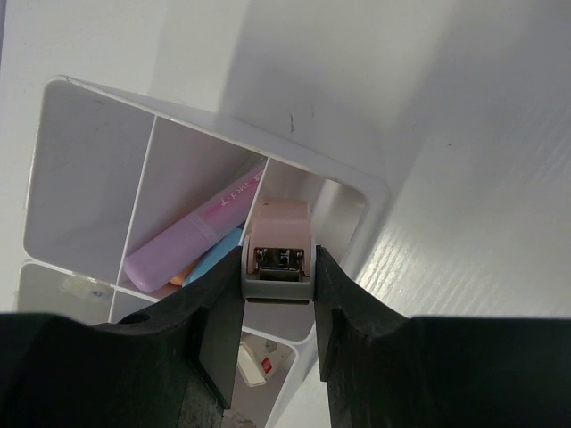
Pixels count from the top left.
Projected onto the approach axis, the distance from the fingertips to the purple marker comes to 27 mm.
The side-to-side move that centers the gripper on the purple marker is 46 mm left.
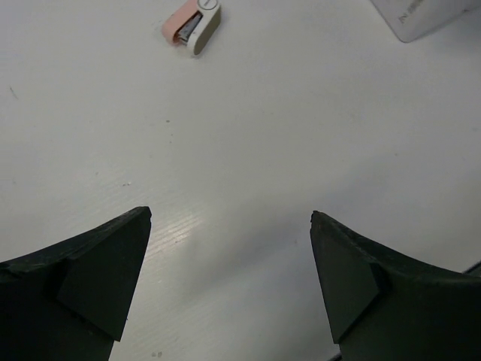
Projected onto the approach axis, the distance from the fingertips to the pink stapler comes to 238 mm.
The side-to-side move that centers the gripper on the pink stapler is 46 mm left.
